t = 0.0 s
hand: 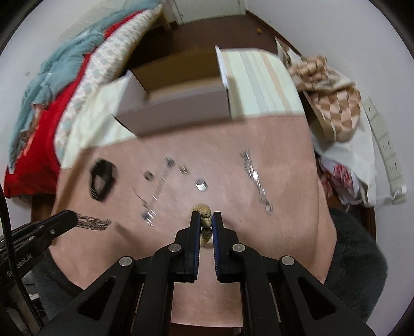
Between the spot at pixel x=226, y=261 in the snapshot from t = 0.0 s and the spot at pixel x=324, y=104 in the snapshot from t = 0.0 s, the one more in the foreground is the spot at pixel x=226, y=261 in the snapshot from t = 0.0 s.
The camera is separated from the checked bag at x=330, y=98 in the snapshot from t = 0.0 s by 0.449 meters.
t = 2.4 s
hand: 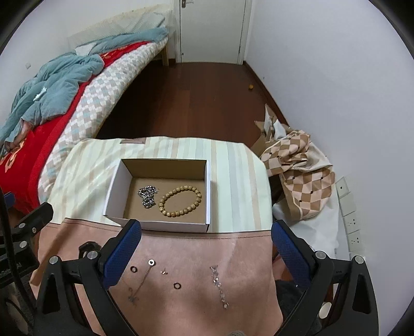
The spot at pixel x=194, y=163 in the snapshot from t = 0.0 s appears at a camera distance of 0.231 meters.
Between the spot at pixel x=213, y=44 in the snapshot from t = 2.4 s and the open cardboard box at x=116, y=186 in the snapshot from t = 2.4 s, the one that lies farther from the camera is the spot at pixel x=213, y=44 in the snapshot from t = 2.4 s.
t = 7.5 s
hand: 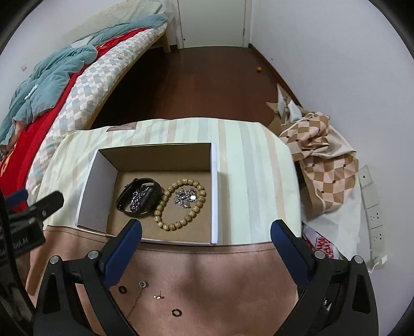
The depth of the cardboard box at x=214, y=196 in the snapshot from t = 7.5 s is 0.161 meters.
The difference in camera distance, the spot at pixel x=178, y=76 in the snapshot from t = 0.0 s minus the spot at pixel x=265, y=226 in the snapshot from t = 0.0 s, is 0.086 meters.
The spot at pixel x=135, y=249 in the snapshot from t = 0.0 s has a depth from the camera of 0.210 meters.
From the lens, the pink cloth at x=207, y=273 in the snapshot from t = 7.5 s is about 0.184 meters away.
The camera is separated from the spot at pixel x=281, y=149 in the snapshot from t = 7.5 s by 0.251 meters.
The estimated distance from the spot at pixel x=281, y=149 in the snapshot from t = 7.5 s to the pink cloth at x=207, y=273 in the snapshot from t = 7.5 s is 0.229 meters.
